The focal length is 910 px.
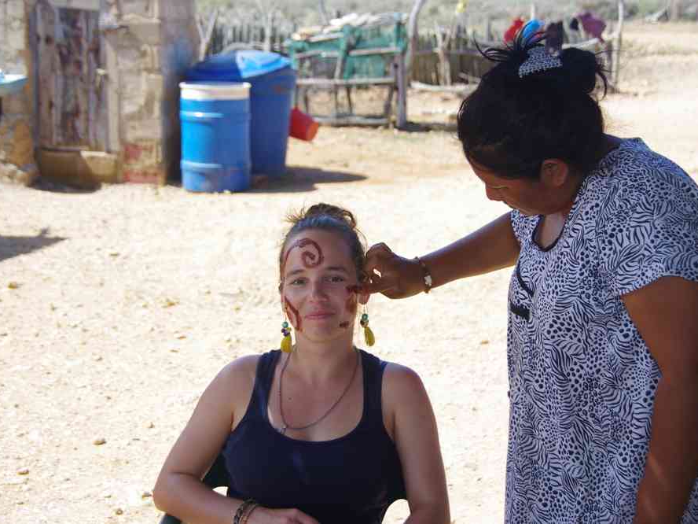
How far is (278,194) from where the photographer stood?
8935 mm

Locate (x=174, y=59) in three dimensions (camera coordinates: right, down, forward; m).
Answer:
(-1.78, -2.06, 9.27)

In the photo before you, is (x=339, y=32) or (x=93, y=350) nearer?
(x=93, y=350)

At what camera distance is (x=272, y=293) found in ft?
19.0

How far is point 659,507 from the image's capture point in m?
1.61

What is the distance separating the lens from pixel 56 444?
3.78m

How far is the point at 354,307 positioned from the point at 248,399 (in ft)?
1.08

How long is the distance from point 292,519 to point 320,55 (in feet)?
40.2

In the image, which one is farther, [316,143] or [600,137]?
[316,143]

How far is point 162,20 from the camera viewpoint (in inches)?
346

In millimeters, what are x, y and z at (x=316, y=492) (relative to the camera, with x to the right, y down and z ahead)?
(-72, 505, 1996)

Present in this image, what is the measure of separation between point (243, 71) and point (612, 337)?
799 cm

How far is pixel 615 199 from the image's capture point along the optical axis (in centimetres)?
166

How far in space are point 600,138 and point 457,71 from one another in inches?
663

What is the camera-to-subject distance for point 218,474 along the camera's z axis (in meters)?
2.18

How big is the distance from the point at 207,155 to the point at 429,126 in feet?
18.7

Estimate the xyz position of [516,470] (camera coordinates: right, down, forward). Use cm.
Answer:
(36, 46, 199)

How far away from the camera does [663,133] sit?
41.8 ft

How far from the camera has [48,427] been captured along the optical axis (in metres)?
3.93

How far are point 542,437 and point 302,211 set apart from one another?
0.87 metres

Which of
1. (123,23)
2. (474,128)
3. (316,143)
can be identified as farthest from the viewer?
(316,143)

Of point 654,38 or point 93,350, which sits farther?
point 654,38

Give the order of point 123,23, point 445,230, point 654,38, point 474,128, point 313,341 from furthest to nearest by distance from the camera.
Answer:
point 654,38
point 123,23
point 445,230
point 313,341
point 474,128
